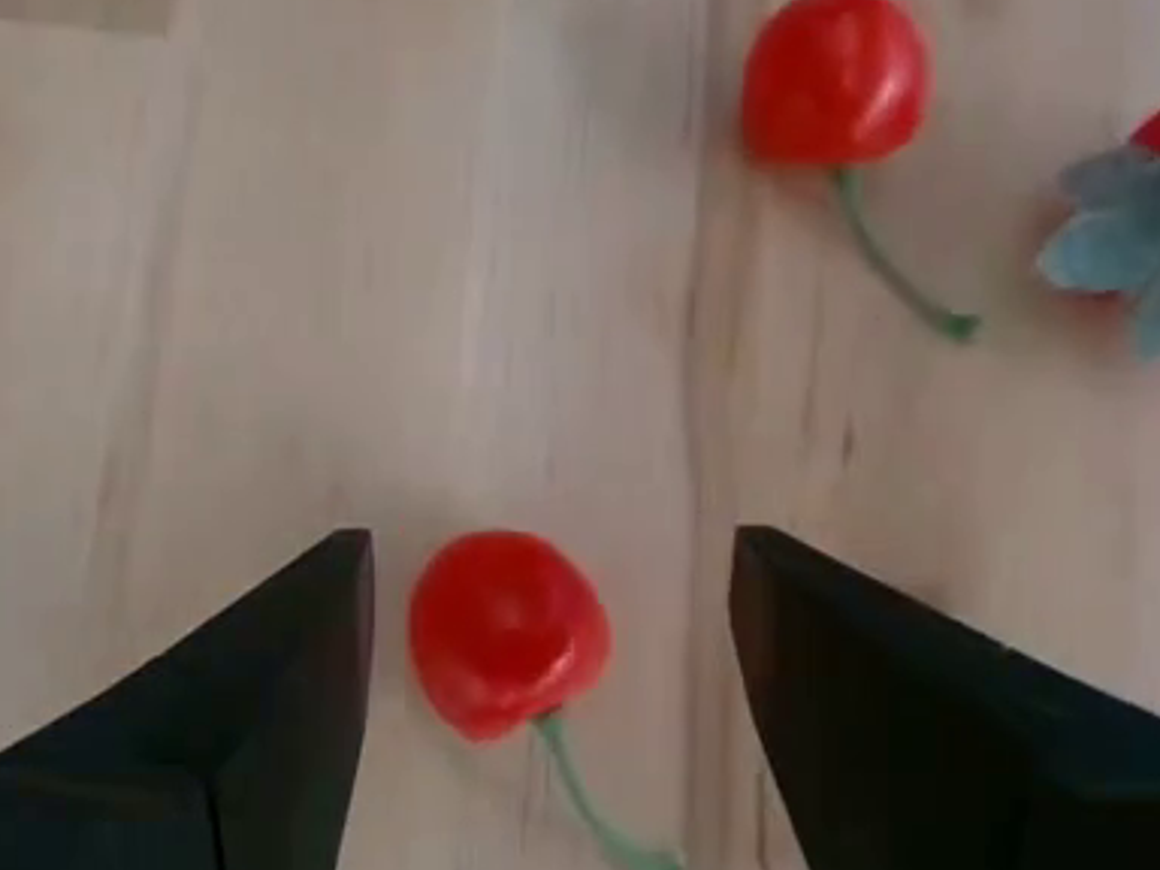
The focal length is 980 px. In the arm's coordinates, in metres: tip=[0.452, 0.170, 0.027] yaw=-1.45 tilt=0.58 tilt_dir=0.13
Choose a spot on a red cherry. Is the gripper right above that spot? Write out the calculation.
Red cherry: pixel (502, 629)
Where the gripper would land: (551, 574)
Offset right in the image: about -0.006 m
Offset up in the image: about -0.006 m
Image right, in the arm's axes = (cos(yaw), sin(yaw)) = (cos(-1.45), sin(-1.45)) = (0.121, -0.993)
Image up, in the arm's axes = (-sin(yaw), cos(yaw)) = (0.993, 0.121)
Move = offset right * image right + offset up * image up = -0.006 * (0.121, -0.993) + (-0.006) * (0.993, 0.121) = (-0.007, 0.005) m
Target = tip + move = (0.452, 0.170) + (-0.007, 0.005) = (0.445, 0.175) m
Distance to move = sqrt((-0.007)^2 + 0.005^2) = 0.009 m
Lined up (within 0.02 m)? 0.009 < 0.02, so yes
